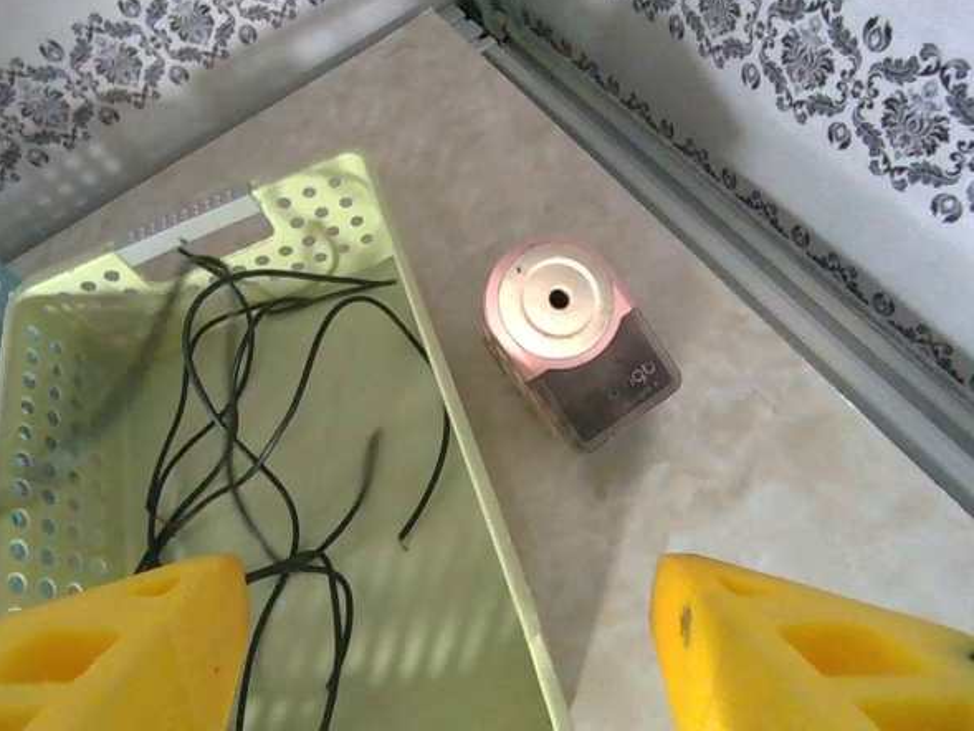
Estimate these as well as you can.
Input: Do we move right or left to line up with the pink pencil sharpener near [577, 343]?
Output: Going by the photo, right.
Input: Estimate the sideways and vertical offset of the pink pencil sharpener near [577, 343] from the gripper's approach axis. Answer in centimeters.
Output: Go 5.3 cm to the right and 4.2 cm down.
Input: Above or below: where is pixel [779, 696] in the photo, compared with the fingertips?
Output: Pixel [779, 696] appears below the fingertips in the photo.
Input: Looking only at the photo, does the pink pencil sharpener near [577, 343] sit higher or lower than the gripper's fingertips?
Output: In the photo, the pink pencil sharpener near [577, 343] appears higher than the gripper's fingertips.
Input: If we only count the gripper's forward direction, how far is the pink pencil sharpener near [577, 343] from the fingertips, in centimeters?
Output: Approx. 16.6 cm.
